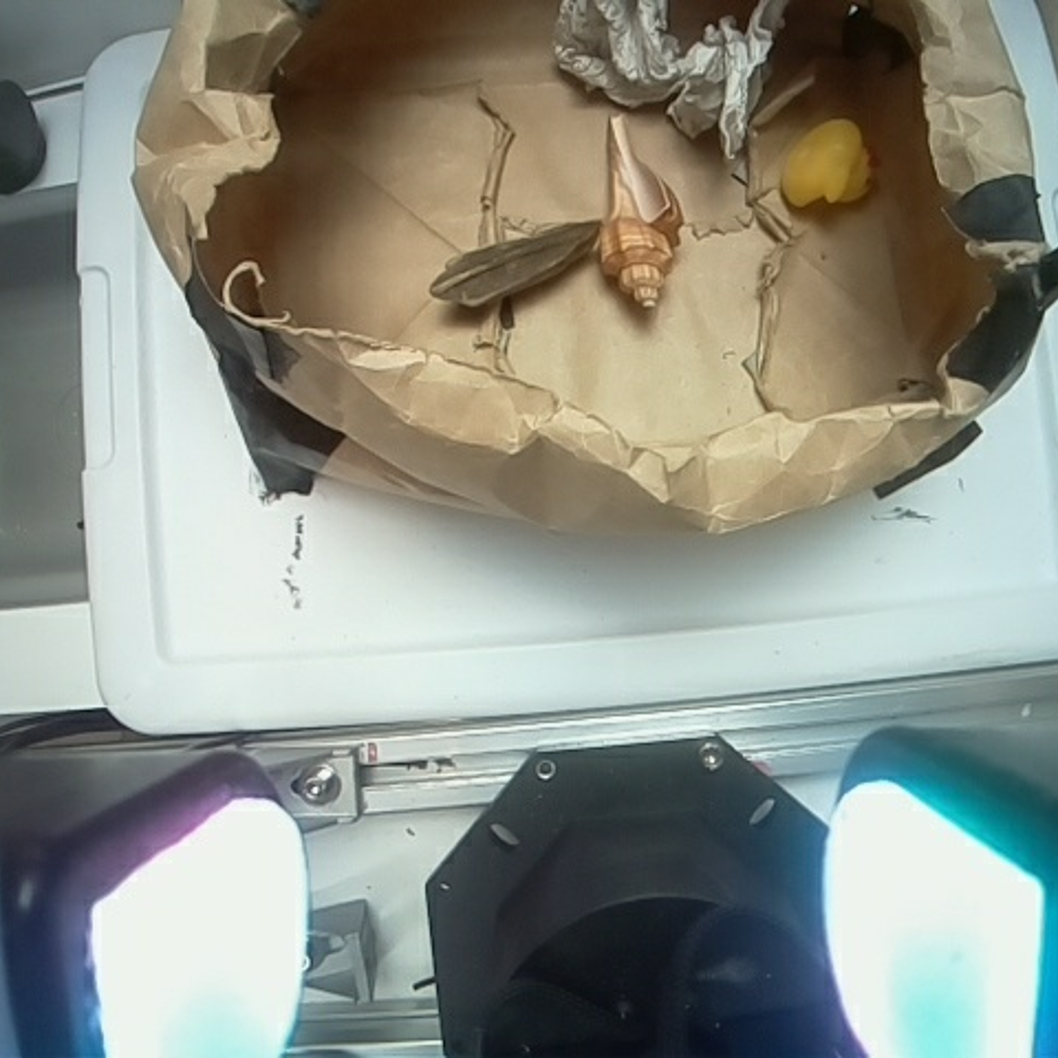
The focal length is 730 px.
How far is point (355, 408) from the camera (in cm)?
17.9
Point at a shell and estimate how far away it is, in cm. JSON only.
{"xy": [638, 241], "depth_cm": 26.2}
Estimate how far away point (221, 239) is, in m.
0.177
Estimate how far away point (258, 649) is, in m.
0.282
